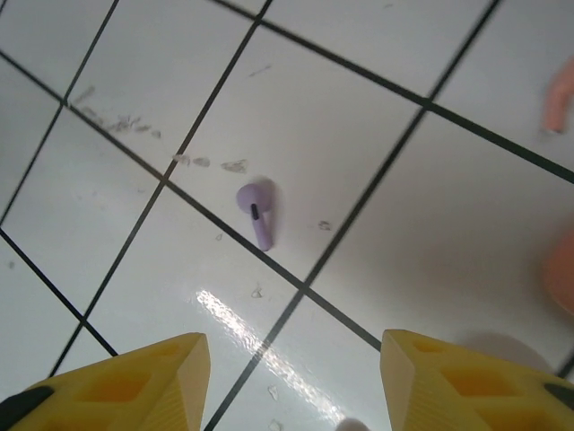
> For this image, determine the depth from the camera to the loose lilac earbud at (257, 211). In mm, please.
169 mm
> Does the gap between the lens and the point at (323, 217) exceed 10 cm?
yes
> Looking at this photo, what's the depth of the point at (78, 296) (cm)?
21.5 cm
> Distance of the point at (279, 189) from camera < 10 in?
yes
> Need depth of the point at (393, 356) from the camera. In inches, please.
3.3 in
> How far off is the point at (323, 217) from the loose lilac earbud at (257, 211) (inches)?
1.2 in
